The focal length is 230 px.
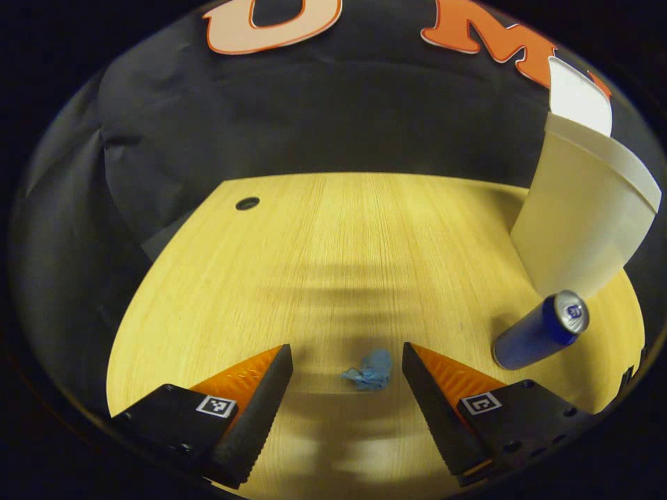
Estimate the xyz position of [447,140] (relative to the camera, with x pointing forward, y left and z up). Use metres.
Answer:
(0.355, -0.224, 0.250)

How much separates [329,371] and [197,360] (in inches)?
5.71

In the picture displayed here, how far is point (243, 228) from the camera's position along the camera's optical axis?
1.092 ft

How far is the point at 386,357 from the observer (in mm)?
180

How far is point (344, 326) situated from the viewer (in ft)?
0.688

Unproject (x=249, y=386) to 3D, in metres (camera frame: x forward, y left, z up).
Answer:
(0.088, 0.044, -0.078)

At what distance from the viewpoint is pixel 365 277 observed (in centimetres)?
25.2

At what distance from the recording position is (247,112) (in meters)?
0.335

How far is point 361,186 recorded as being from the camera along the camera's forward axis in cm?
39.9

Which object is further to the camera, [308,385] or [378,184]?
[378,184]

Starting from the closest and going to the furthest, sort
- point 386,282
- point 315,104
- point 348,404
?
point 348,404 → point 386,282 → point 315,104

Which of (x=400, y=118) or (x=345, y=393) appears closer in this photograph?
(x=345, y=393)

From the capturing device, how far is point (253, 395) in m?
0.080

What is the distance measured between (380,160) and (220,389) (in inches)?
18.21

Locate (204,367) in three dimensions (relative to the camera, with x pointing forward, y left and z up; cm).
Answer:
(17.6, 13.8, -13.9)

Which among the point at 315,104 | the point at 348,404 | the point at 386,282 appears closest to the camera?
the point at 348,404

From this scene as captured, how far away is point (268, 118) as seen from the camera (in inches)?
13.81

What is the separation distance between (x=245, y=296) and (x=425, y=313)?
0.657 feet

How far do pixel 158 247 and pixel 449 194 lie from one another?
628 millimetres

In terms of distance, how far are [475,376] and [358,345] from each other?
125mm

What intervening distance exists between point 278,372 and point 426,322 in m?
0.156

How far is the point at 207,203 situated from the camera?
404mm

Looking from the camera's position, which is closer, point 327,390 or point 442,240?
point 327,390
